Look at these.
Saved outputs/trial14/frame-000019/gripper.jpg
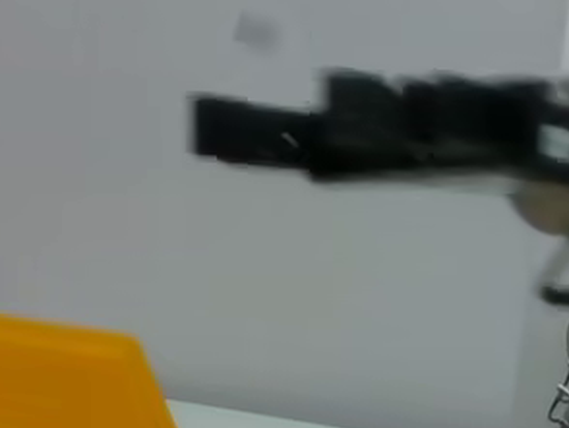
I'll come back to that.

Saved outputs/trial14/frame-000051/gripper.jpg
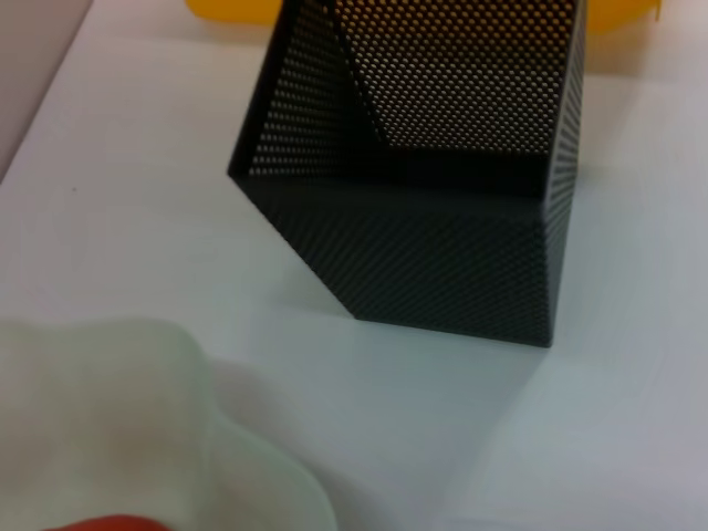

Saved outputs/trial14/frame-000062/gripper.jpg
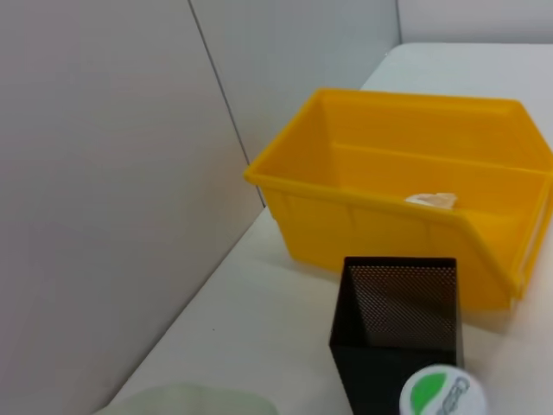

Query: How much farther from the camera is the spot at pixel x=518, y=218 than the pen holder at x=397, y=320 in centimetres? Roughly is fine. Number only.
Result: 9
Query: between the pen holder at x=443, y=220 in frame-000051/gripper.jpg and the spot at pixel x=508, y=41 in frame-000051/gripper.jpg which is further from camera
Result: spot at pixel x=508, y=41 in frame-000051/gripper.jpg
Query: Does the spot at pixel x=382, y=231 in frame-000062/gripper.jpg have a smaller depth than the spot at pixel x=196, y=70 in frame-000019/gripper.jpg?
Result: yes
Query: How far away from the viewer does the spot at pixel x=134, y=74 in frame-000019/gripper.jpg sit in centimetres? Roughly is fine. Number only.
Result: 85
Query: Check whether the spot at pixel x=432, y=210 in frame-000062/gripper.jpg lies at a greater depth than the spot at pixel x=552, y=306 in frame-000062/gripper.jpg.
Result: no
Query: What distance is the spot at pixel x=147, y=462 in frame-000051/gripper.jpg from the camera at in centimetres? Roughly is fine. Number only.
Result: 24
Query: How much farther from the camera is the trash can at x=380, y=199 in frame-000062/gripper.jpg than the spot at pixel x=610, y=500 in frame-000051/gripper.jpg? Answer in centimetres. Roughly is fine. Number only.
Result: 17
